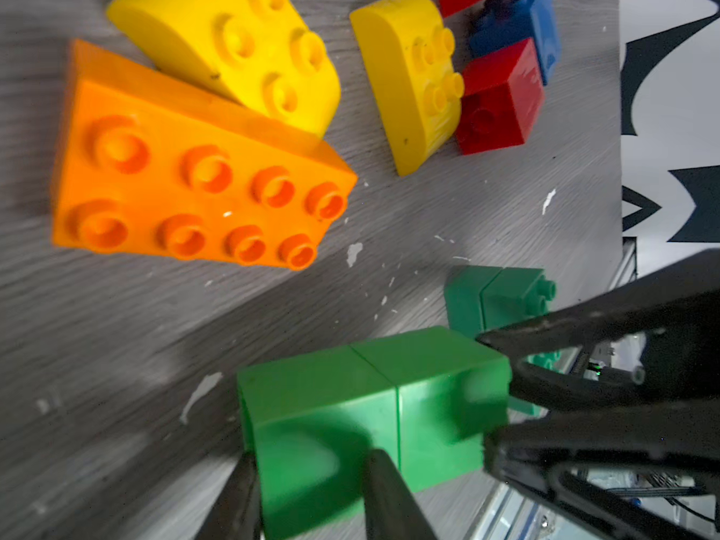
How far away from the viewer does the point at (354, 65) sit? Tell me briefly.

Around 139 mm.

distance camera the point at (322, 427)
Tell me briefly.

Roughly 87 mm from the viewpoint.

What is the depth value of the point at (168, 374)? Tell me briefly.

Roughly 91 mm.

i need the depth for the point at (371, 170)
Tell me briefly.

About 150 mm.

Could you estimate how far the point at (200, 382) is from the camera? Answer in a sentence.

I'd say 98 mm.

Give an estimate of the distance between the point at (322, 427) and the point at (200, 382). Tell me briefly.

Straight line: 39 mm.

From the camera's point of view, is the point at (153, 265) more than 200 mm away? Answer yes or no.

no

